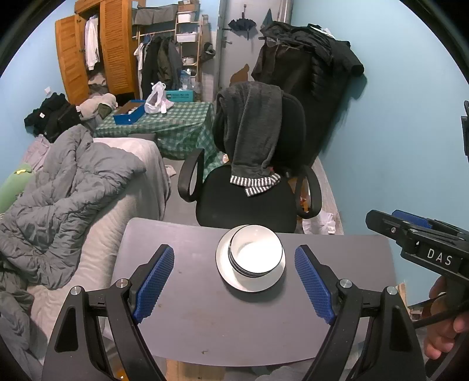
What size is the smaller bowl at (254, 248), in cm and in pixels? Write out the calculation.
Actual size ≈ 11.1 cm
Edges: (235, 232), (273, 269)
Apparent size = √((273 - 235)² + (269 - 232)²) = 53 px
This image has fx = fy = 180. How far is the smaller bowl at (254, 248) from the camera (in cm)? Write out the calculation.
Depth = focal length · actual size / apparent size = 180 · 11.1 / 53 = 37.7 cm
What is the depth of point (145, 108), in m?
1.36
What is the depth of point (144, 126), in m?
1.33
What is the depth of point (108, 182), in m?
0.73
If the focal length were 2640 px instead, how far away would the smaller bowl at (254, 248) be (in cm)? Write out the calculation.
Depth = focal length · actual size / apparent size = 2640 · 11.1 / 53 = 552.9 cm
